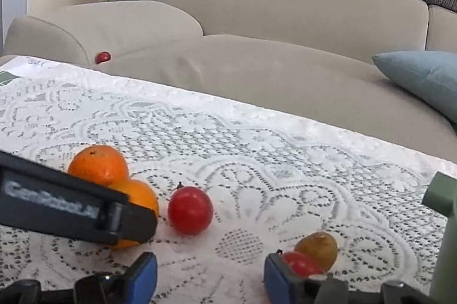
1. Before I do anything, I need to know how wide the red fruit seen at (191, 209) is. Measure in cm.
2.9 centimetres.
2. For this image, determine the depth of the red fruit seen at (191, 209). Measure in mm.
220 millimetres.
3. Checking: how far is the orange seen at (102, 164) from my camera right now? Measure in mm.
231 millimetres.
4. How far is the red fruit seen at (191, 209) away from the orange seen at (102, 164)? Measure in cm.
6.8 centimetres.
